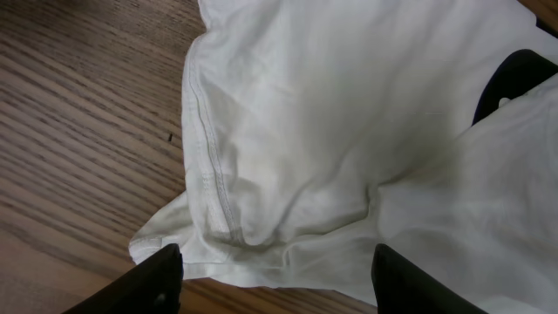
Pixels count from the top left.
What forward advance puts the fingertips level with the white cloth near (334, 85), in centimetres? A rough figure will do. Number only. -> 7
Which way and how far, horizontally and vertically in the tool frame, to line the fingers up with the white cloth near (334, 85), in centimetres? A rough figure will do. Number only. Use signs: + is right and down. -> [+3, -4]
